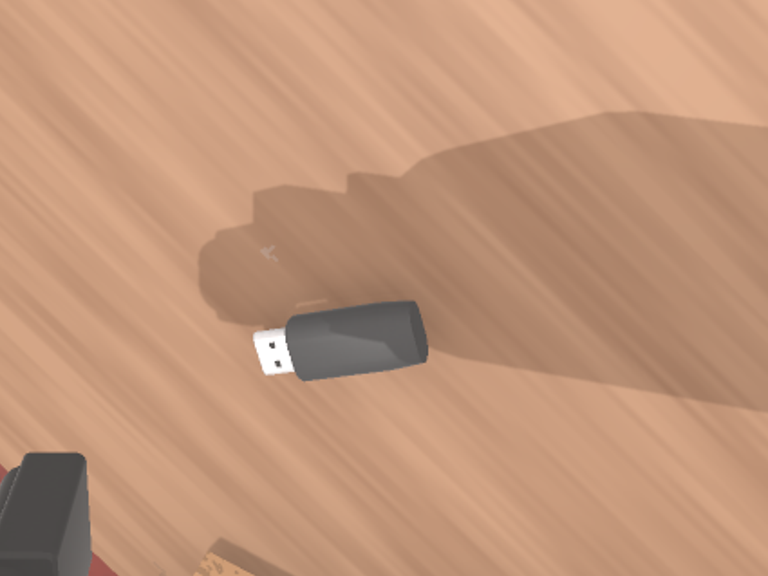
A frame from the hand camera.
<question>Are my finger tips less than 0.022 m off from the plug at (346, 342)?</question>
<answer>no</answer>
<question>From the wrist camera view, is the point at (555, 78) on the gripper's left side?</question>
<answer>no</answer>
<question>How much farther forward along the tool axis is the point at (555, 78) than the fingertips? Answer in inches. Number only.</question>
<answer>1.6</answer>
